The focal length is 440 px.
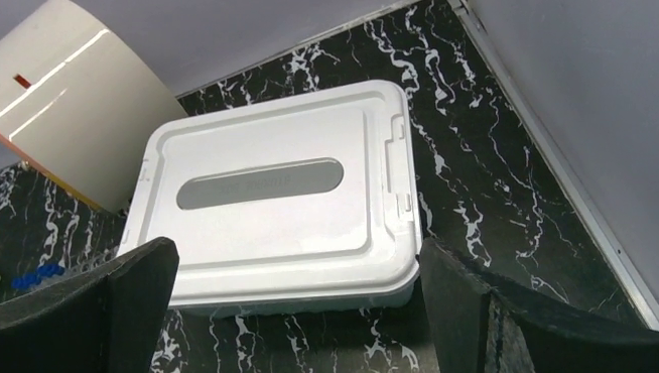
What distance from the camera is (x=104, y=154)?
512 millimetres

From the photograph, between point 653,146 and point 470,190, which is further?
point 470,190

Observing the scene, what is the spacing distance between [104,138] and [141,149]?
53 mm

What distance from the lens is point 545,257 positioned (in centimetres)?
45.5

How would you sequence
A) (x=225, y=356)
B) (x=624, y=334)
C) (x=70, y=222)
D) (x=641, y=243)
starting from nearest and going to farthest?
1. (x=624, y=334)
2. (x=641, y=243)
3. (x=225, y=356)
4. (x=70, y=222)

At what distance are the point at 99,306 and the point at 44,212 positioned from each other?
74.5 centimetres

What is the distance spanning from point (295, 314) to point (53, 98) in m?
0.359

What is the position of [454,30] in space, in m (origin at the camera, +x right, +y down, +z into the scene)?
(0.182, -0.227, 0.646)

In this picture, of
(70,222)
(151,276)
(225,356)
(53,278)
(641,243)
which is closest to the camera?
(151,276)

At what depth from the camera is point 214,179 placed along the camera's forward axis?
1.406 feet

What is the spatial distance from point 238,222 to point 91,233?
1.262 feet

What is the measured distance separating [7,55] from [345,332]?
0.488 meters

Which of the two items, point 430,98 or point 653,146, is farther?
point 430,98

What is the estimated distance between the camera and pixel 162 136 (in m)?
0.480

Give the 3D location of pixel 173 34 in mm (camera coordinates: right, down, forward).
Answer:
(-248, -241, 691)

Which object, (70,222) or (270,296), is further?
(70,222)

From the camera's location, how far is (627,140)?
0.385 metres

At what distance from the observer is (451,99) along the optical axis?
588 millimetres

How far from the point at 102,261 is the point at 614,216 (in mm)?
648

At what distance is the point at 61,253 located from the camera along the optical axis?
651mm

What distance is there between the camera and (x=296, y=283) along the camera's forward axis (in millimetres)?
349

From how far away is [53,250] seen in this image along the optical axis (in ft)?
2.162

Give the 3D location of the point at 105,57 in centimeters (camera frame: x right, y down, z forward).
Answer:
(-25.5, -14.6, 49.0)
